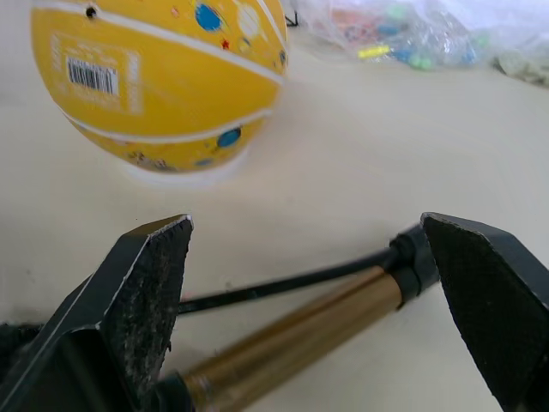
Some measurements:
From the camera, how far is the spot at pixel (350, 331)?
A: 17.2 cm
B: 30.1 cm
A
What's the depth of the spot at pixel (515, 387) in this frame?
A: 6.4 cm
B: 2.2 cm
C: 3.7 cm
A
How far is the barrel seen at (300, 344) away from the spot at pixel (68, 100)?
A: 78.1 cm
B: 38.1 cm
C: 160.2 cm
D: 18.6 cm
D
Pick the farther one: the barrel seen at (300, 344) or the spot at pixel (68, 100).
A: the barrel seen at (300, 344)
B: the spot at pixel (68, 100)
B
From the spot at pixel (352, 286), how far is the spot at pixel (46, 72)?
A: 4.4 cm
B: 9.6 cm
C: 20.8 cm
C
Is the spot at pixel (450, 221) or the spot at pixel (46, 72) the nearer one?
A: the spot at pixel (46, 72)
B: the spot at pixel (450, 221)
B
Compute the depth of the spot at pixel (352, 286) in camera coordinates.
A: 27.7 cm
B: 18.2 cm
B
